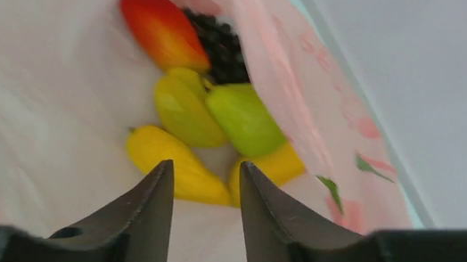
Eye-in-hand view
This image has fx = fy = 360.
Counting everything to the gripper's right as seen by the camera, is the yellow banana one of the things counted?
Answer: No
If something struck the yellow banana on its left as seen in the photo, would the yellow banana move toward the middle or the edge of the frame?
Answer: The middle
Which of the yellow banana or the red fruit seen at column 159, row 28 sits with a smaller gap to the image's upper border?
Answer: The red fruit
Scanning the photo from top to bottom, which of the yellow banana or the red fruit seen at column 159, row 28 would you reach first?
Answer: The red fruit
